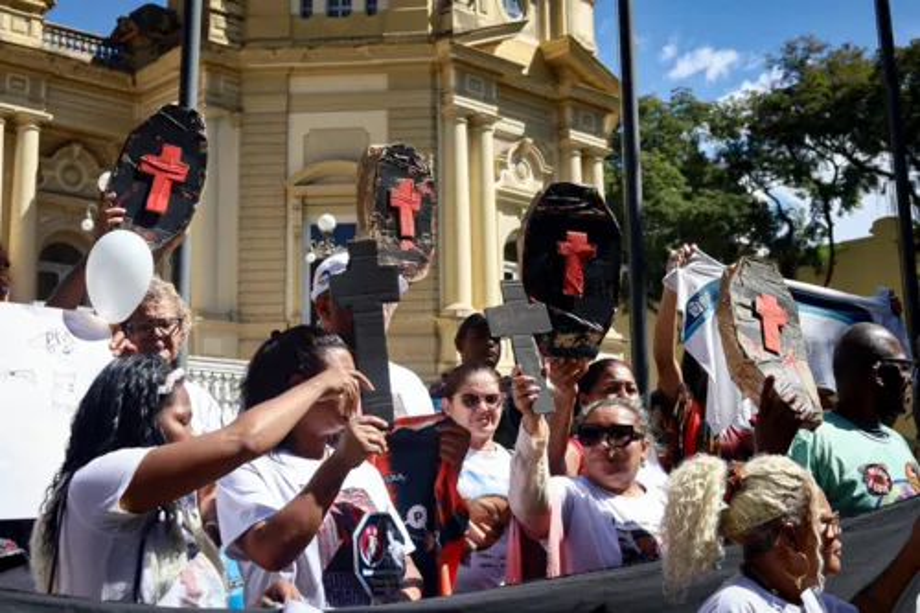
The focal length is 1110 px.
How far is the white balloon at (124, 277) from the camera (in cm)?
416.0
